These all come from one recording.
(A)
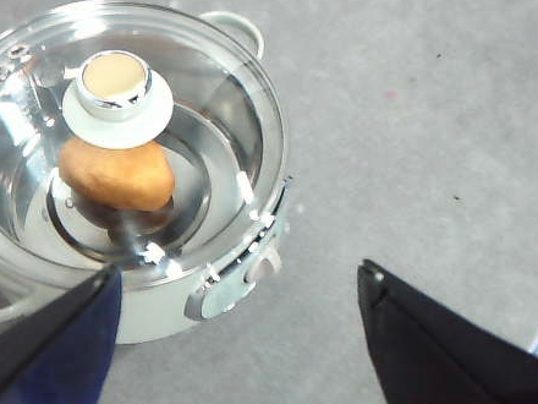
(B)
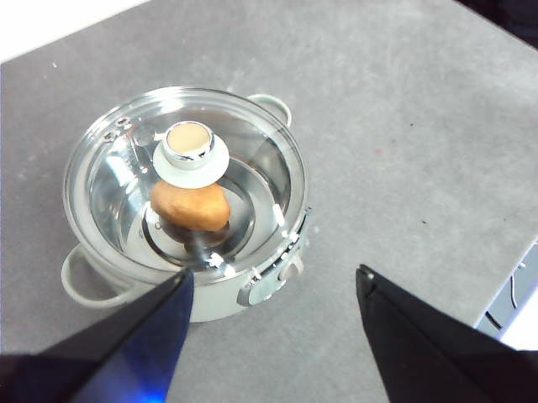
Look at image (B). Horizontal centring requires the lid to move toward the right.
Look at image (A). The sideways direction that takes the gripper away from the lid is right.
